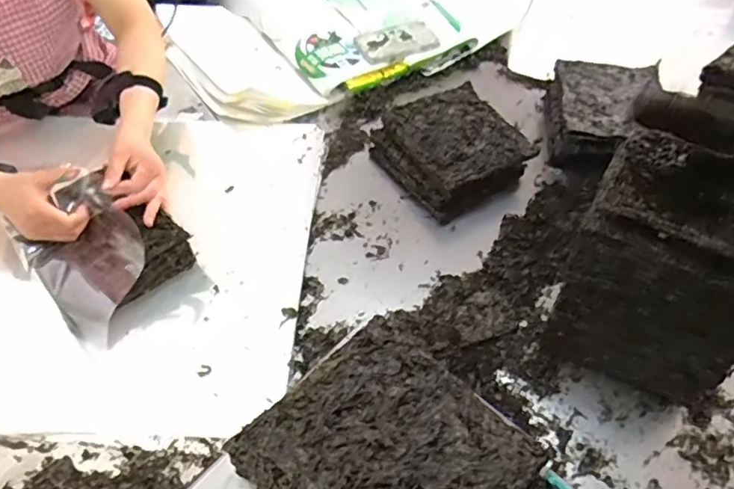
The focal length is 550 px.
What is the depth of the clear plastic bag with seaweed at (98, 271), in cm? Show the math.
Edges: (3, 219), (108, 330)
True size: about 21.0 cm
Size in pixels = sqrt((108 - 3)^2 + (330 - 219)^2) = 153 px
Distance from the camera = focal length * true size / size in pixels = 550 * 21.0 / 153 = 75.5 cm
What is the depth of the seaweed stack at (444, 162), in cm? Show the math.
Edges: (393, 106), (489, 197)
True size: about 21.8 cm
Size in pixels = sqrt((489 - 393)^2 + (197 - 106)^2) = 132 px
Distance from the camera = focal length * true size / size in pixels = 550 * 21.8 / 132 = 90.8 cm
